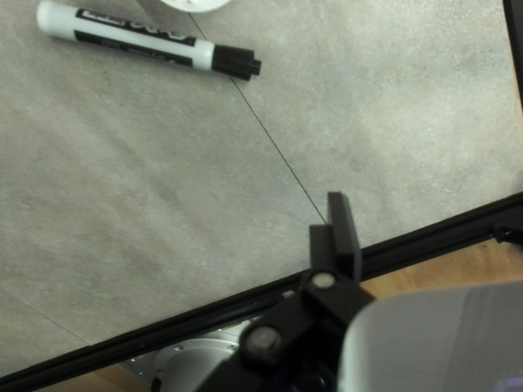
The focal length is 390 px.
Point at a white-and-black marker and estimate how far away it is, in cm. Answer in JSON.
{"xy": [68, 22], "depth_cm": 19.9}
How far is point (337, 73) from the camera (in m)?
0.24
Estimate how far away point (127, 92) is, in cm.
23.8
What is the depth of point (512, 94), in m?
0.26
